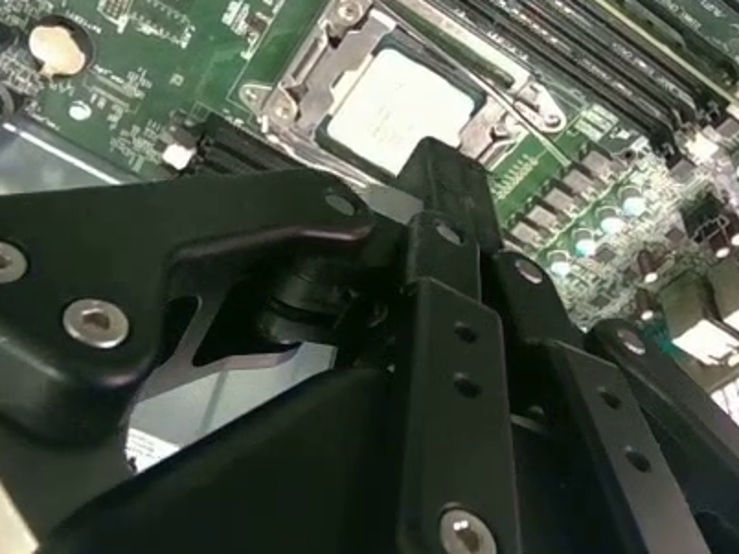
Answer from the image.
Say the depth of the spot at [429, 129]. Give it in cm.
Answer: 26.0 centimeters
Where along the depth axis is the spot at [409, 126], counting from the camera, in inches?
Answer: 10.2 inches
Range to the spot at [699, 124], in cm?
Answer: 24.3 centimeters
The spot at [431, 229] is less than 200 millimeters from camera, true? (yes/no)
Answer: yes
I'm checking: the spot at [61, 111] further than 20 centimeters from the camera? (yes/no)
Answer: yes
